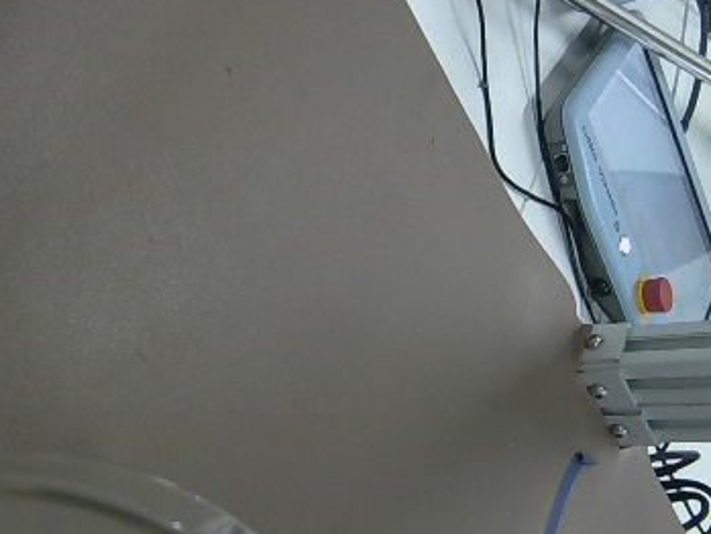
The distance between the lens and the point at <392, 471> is 14 inches.
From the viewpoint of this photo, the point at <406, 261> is 15 inches away.
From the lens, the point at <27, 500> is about 9 inches away.
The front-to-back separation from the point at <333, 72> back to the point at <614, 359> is 5 inches.
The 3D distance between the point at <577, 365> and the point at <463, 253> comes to 4 inches.
